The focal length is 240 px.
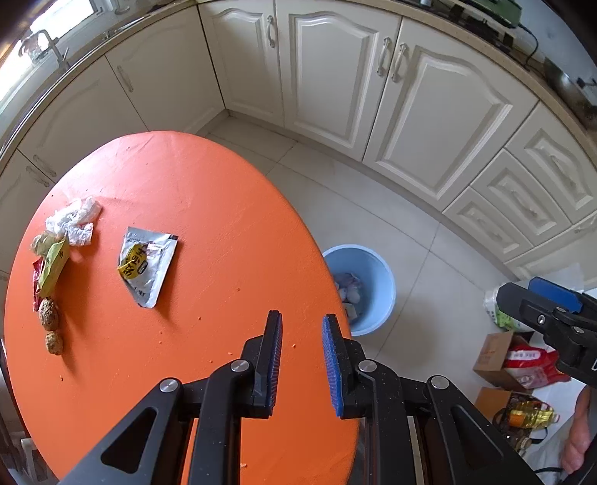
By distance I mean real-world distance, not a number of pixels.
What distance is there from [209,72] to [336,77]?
63.4 cm

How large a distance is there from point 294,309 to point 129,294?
0.442ft

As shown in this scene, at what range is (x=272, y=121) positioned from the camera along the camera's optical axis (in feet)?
3.397

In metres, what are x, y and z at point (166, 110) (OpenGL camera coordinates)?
(-0.571, 0.590, -0.806)

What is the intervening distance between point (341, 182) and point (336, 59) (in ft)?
1.755

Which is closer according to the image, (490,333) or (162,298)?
(162,298)

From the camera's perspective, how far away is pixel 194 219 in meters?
0.176

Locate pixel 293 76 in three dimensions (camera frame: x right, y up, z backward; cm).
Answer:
(-2.0, 62.0, -73.0)

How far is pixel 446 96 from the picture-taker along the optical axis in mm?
472

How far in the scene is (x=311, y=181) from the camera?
3.299 feet

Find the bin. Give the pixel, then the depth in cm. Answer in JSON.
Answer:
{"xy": [370, 275], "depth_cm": 70.4}

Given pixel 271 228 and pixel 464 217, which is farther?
pixel 464 217

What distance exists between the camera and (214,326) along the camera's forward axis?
14.6 cm

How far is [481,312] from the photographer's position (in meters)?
0.784

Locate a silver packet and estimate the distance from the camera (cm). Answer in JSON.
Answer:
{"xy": [147, 265], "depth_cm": 15.5}

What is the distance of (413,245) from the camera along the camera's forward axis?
895 mm

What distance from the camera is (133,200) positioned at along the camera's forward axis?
0.186 meters

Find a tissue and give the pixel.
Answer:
(74,219)

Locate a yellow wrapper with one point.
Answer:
(52,265)

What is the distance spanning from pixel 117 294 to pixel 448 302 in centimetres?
102.2

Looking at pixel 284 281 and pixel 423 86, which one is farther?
pixel 423 86
